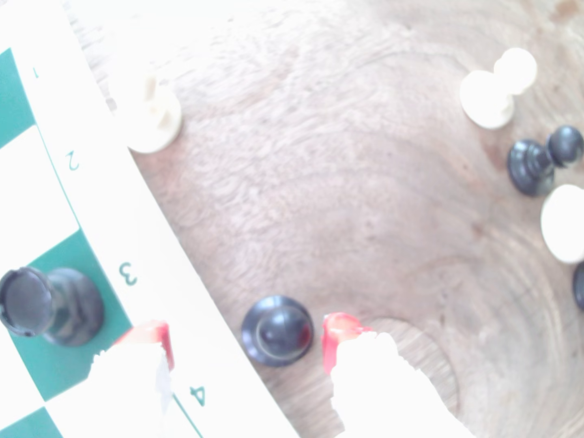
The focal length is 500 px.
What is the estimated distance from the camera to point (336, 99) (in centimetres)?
14.7

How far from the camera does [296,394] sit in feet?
0.42

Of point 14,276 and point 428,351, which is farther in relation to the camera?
point 428,351

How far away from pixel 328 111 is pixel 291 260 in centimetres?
4.6

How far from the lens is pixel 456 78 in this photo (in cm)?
15.4

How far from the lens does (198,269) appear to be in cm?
13.3

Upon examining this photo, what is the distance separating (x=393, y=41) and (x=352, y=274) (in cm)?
7.8

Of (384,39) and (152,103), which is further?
(384,39)

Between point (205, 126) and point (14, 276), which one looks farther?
point (205, 126)

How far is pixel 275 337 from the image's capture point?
10.6 cm

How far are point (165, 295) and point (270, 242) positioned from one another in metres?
0.03

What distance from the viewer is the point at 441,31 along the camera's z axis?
0.518ft

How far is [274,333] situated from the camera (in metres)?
0.11

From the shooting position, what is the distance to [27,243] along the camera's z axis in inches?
5.04

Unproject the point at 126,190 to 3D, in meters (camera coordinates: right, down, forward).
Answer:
(-0.046, -0.008, 0.134)

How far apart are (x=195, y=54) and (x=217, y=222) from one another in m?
0.05

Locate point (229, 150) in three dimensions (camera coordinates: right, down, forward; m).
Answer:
(-0.018, -0.019, 0.141)

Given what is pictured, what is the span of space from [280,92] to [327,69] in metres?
0.02

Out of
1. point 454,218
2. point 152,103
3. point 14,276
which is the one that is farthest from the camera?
point 454,218

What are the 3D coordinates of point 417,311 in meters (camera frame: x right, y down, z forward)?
(0.036, 0.026, 0.136)

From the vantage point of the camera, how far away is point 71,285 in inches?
4.51

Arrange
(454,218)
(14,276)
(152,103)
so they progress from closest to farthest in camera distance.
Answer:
(14,276) < (152,103) < (454,218)

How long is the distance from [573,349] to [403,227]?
76mm
